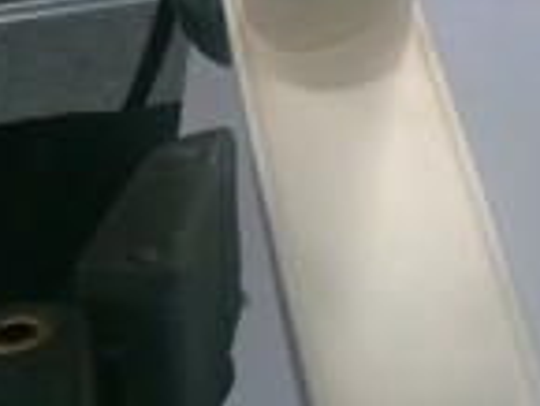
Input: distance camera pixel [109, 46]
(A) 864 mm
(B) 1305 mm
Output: B
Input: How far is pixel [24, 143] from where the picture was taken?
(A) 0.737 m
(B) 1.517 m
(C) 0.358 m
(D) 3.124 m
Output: C
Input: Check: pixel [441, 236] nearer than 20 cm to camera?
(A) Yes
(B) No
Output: A
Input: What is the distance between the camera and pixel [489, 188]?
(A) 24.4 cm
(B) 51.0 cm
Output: A
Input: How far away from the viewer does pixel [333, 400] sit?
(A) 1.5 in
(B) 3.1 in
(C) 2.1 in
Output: B
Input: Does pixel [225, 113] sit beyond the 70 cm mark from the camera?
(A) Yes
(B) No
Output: B
